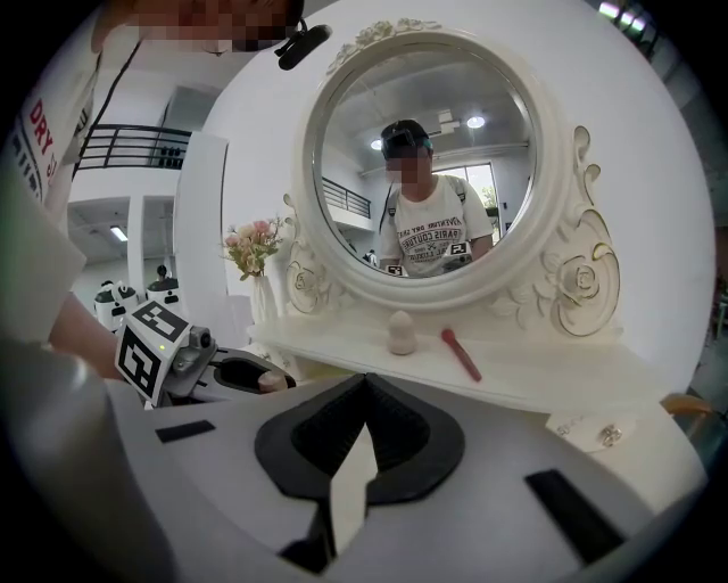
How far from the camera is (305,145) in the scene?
0.337 meters

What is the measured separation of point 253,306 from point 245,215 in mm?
410

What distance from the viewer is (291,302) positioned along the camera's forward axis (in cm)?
44.3

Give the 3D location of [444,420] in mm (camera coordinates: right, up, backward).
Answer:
(28, -46, -49)

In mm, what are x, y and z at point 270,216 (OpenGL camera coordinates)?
(-288, 219, -458)

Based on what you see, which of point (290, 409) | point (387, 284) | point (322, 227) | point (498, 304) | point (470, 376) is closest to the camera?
point (290, 409)

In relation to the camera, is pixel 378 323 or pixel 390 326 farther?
pixel 378 323

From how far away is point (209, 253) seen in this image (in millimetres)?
775

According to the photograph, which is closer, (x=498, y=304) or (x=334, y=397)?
(x=334, y=397)

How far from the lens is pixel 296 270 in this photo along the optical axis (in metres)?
0.411

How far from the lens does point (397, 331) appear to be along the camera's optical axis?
0.228m

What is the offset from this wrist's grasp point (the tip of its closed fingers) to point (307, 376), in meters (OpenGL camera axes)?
(-0.105, -0.115, -0.197)

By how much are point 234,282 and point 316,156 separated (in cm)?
76.1

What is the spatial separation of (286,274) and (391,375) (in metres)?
0.380

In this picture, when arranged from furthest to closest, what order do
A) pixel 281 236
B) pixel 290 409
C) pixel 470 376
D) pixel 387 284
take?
pixel 281 236
pixel 387 284
pixel 470 376
pixel 290 409

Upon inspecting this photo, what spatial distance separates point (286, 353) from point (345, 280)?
18.5cm

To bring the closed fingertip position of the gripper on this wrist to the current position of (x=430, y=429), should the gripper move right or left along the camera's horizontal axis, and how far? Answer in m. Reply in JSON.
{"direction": "right", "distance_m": 0.029}

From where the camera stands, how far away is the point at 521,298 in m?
0.193

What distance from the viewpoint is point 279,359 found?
1.052 ft

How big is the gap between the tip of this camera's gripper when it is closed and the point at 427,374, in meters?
0.115

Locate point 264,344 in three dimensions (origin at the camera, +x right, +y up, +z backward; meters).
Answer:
(-0.213, -0.116, -0.322)

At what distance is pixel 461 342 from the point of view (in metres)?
0.243

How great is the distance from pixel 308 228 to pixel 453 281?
1.018 feet

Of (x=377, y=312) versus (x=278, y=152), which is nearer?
(x=377, y=312)

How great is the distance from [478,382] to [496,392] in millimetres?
23

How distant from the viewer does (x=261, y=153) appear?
47.5 cm

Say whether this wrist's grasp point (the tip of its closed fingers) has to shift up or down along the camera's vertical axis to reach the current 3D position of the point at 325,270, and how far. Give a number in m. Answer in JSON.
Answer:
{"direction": "up", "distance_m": 0.094}
